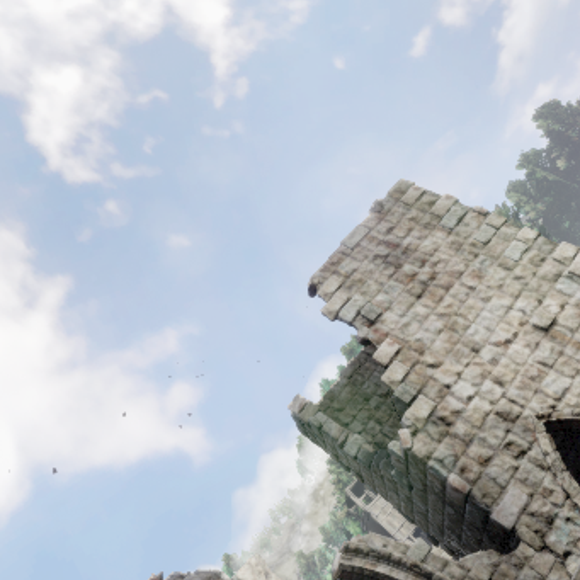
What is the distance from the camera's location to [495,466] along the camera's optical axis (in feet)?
34.8

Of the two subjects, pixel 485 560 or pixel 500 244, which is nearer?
pixel 485 560

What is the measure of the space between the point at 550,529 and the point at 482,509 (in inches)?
41.6

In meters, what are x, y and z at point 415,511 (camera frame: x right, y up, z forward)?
(3.05, -5.32, 14.56)

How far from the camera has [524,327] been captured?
1194 cm

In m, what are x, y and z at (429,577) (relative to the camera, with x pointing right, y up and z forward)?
(2.23, -4.58, 9.74)

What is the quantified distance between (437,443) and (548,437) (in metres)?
1.94

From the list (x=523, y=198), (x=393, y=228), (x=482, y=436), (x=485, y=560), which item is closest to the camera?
(x=485, y=560)

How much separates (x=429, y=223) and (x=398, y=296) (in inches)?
90.6

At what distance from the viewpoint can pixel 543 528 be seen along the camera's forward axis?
9.97 m

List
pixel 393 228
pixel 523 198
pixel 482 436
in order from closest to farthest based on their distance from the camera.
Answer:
pixel 482 436 → pixel 393 228 → pixel 523 198

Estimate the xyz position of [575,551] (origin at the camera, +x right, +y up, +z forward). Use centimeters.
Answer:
(454, -409, 972)

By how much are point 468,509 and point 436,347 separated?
10.0ft

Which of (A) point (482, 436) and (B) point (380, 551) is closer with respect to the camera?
(B) point (380, 551)

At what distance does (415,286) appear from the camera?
511 inches

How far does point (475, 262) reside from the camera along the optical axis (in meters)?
13.0

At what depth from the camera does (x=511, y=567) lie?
32.2 feet

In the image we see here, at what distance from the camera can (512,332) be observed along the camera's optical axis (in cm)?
1192

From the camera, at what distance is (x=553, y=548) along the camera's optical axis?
9791mm

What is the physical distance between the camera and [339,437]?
15.4 m

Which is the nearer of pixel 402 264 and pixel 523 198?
pixel 402 264

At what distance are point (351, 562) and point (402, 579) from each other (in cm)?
86

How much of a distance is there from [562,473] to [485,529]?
1930 millimetres
